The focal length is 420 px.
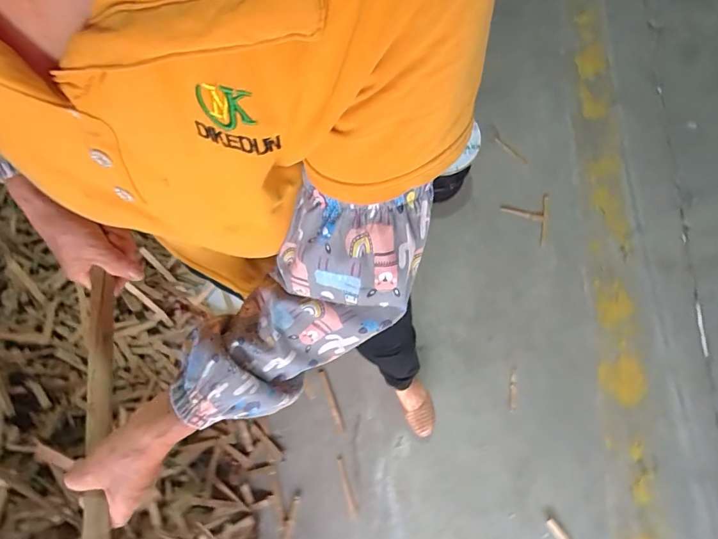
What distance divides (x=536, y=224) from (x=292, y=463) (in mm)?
1033

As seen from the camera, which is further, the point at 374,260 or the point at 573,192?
the point at 573,192

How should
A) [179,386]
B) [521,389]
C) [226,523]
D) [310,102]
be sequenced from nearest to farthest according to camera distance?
1. [310,102]
2. [179,386]
3. [226,523]
4. [521,389]

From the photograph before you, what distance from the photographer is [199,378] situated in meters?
0.353

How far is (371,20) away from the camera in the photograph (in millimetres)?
165

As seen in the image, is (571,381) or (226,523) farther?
(571,381)

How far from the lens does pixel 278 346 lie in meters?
0.349

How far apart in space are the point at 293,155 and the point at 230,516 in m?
1.143

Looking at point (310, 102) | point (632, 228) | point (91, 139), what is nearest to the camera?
point (310, 102)

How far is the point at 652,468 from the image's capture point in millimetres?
1133

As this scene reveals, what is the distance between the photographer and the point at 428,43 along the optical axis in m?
0.178

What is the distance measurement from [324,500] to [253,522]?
192 mm

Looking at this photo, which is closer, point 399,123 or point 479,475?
point 399,123

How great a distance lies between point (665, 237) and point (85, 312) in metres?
1.735

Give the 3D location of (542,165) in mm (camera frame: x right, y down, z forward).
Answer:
(622, -353, 1419)

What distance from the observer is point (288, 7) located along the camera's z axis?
15.5cm

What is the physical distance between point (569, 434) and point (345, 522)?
2.156 feet

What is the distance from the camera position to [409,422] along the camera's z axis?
1128 millimetres

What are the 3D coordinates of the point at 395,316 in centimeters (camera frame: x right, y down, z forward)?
(2.8, 3.6, 31.9)

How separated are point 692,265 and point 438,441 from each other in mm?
955

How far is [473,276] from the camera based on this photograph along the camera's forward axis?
1294mm

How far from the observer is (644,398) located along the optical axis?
1179 mm

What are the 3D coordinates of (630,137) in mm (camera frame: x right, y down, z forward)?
(921, -446, 1418)
